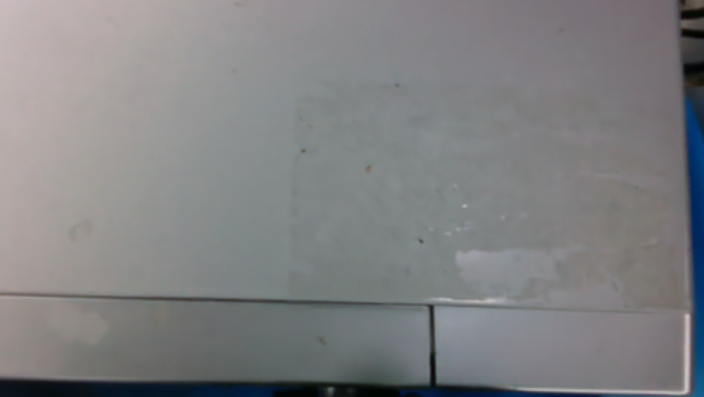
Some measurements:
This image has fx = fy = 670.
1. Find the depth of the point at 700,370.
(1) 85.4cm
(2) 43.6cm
2
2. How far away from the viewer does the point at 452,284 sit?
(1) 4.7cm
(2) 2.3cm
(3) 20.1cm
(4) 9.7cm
3
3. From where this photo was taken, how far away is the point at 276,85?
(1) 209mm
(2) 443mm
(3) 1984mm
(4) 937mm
1
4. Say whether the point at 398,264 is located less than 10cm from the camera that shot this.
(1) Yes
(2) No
2
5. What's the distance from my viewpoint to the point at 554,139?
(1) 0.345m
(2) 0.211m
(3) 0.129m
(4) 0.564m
2
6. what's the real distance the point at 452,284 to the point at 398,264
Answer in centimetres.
1.7cm
